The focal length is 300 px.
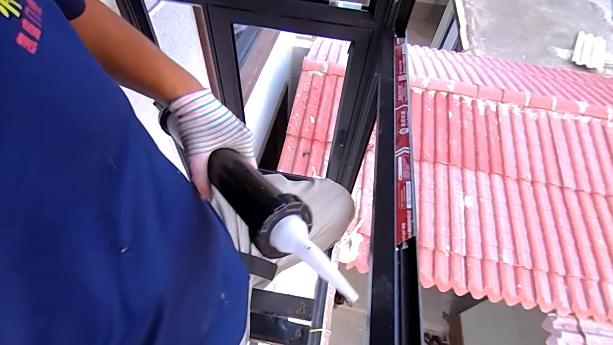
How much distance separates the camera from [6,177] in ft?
0.500

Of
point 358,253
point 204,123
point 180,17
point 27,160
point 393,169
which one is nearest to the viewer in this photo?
point 27,160

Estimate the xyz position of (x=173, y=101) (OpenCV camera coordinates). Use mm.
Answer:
(-168, -89, 379)

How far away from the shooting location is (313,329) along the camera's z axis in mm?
2229

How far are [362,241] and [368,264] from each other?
21.8 cm

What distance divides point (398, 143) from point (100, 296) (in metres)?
0.672

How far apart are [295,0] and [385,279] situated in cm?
105.6

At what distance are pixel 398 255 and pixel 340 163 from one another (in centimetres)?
110.7

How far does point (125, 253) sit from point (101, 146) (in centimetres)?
8.5

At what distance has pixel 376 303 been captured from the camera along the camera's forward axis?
522mm

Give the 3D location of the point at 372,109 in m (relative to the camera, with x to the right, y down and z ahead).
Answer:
(0.304, -0.291, 1.387)

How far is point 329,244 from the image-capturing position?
2.268 ft

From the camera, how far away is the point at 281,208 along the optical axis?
10.84 inches

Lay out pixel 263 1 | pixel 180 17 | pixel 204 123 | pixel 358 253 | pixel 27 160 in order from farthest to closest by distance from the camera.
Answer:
1. pixel 358 253
2. pixel 180 17
3. pixel 263 1
4. pixel 204 123
5. pixel 27 160

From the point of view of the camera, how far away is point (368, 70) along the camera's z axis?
4.195 ft

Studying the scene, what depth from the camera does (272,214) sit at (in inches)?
10.78

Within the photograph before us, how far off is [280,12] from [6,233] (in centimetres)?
123.5

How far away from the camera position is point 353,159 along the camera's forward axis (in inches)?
63.50

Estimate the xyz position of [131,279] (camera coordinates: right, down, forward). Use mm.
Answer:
(-137, 83, 235)

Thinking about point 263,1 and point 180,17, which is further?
point 180,17

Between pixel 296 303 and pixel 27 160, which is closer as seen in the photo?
pixel 27 160

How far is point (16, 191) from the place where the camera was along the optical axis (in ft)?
0.514

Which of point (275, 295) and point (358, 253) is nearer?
point (275, 295)
